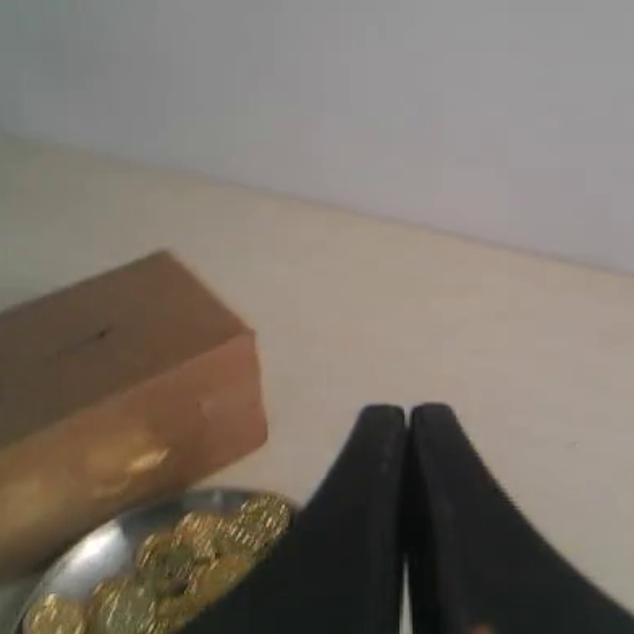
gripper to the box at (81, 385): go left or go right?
Left
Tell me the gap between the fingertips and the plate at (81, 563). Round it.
44 centimeters
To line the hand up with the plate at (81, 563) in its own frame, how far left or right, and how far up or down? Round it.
Left by 19 centimeters, then down by 27 centimeters
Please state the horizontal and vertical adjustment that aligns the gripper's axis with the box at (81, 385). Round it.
Left by 18 centimeters, then down by 17 centimeters
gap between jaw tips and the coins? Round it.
42 centimeters
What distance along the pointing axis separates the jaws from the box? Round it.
31 centimeters
